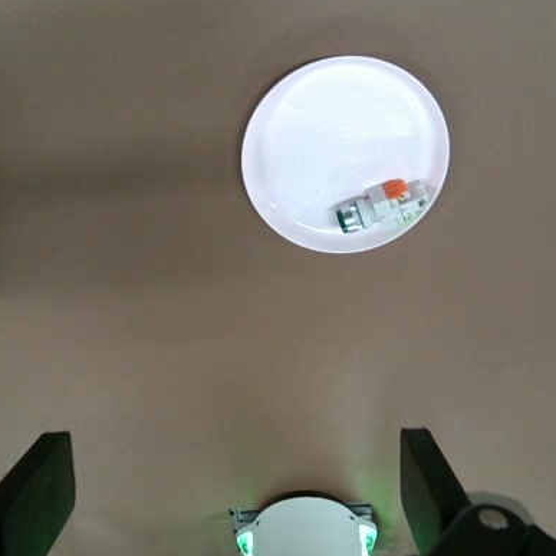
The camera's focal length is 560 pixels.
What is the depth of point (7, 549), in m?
0.114
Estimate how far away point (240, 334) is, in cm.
60.1
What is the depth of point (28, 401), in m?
0.644
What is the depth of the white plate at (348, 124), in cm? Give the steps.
Physical size ≈ 18.5 cm
Opposite edges: (242, 154), (448, 154)
Apparent size = 448 − 242 = 206 px
Depth = focal length × physical size ÷ apparent size = 560 × 18.5 ÷ 206 = 50.3 cm
